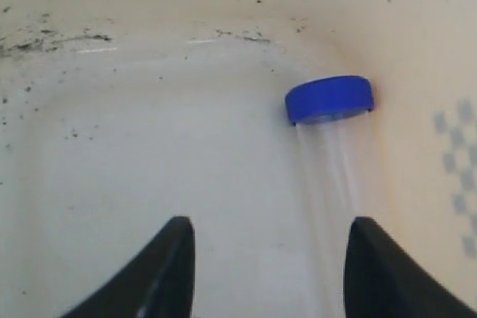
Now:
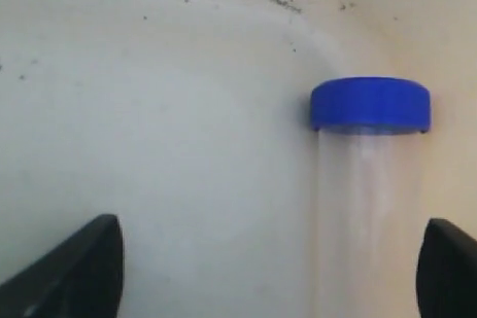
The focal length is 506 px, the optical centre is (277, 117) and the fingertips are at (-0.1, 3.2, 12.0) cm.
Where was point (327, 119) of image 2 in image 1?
[299, 116]
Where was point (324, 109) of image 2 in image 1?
[295, 109]
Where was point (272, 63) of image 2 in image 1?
[254, 87]
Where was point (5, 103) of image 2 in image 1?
[87, 157]
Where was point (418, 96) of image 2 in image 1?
[360, 85]
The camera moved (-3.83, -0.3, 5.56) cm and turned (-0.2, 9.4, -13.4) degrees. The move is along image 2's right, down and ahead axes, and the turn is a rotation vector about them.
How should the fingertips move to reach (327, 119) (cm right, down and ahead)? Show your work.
Same point in image 1: (299, 116)
Lens distortion: small
Corrected for the turn = (299, 116) rotated by (0.2, -9.4, 13.4) degrees = (216, 110)
Disparity in x = 216 - 327 = -111 px
Pixels from centre = 216 - 277 = -61 px
Depth = (focal length * move right - pixels from centre * move ahead) / disparity = (506 * (-3.83) - (-61) * 5.56) / (-111) = (-1937.98 - (-339.16)) / (-111) = -1598.82 / (-111) = 14.4 cm
Right of the camera = (x - centre x) * depth / focal length = (327 - 277) * 14.4 / 506 = 1.4 cm
Down from the camera = (y - centre y) * depth / focal length = (119 - 117) * 14.4 / 506 = 0.1 cm
Offset = (right, down, depth) - fingertips = (1.4, 0.1, 14.4) - (-0.1, 3.2, 12.0) = (1.5, -3.1, 2.4) cm
Is that point where the fingertips would close? no
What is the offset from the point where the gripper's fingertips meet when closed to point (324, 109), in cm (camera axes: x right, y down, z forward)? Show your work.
Same point in image 1: (295, 109)
Lens distortion: small
Corrected for the turn = (295, 109) rotated by (0.2, -9.4, 13.4) degrees = (214, 102)
Disparity in x = 214 - 324 = -110 px
Pixels from centre = 214 - 277 = -63 px
Depth = (focal length * move right - pixels from centre * move ahead) / disparity = (506 * (-3.83) - (-63) * 5.56) / (-110) = (-1937.98 - (-350.28)) / (-110) = -1587.7 / (-110) = 14.4 cm
Right of the camera = (x - centre x) * depth / focal length = (324 - 277) * 14.4 / 506 = 1.3 cm
Down from the camera = (y - centre y) * depth / focal length = (109 - 117) * 14.4 / 506 = -0.2 cm
Offset = (right, down, depth) - fingertips = (1.3, -0.2, 14.4) - (-0.1, 3.2, 12.0) = (1.4, -3.4, 2.4) cm
Is that point where the fingertips would close? no
